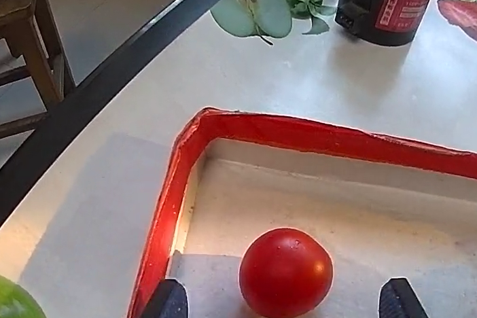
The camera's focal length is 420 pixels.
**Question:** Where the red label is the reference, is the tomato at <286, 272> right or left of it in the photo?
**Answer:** left

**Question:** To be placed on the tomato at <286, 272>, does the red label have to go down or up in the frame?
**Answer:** down

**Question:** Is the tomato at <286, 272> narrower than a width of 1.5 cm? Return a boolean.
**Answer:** false

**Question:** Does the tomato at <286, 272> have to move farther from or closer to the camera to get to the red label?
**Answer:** farther

